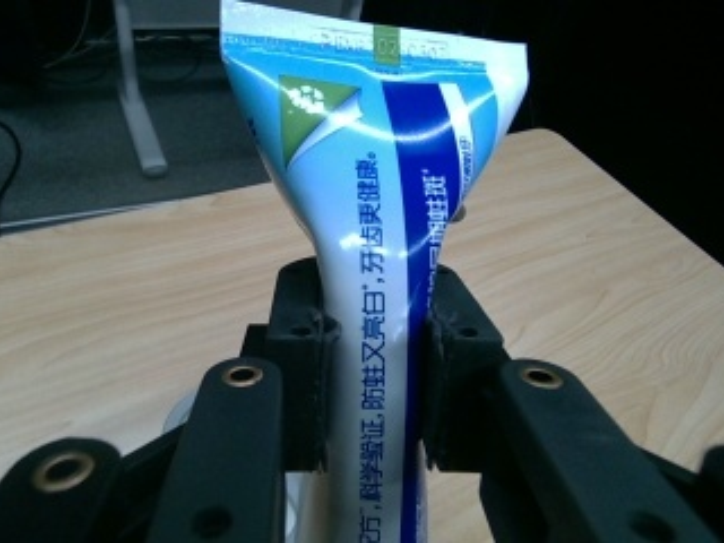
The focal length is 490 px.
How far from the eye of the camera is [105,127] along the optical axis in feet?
4.685

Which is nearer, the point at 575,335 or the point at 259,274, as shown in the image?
the point at 259,274

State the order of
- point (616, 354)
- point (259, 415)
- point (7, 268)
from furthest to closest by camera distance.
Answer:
point (616, 354) > point (7, 268) > point (259, 415)

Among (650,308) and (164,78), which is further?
(164,78)

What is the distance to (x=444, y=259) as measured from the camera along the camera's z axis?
1.524 ft

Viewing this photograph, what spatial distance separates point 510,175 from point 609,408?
28.1 cm

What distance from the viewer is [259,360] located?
0.240 feet

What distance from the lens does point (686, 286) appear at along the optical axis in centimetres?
51.7

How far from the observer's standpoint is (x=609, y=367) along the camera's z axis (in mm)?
425

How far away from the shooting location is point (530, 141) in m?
0.636

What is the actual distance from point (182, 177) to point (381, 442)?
4.628 ft

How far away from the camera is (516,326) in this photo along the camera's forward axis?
43.0 centimetres

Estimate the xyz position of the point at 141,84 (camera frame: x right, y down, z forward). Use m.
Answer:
(-0.756, -0.640, 1.611)

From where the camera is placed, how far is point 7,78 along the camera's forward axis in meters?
1.249

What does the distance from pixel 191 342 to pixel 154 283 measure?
0.062m

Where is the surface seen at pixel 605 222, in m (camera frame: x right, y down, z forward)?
(0.261, -0.053, 0.557)

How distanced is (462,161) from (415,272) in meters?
0.022

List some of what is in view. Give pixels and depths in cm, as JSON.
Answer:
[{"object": "soft blue-and-white plastic toothpaste tube", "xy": [376, 227], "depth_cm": 8.7}]
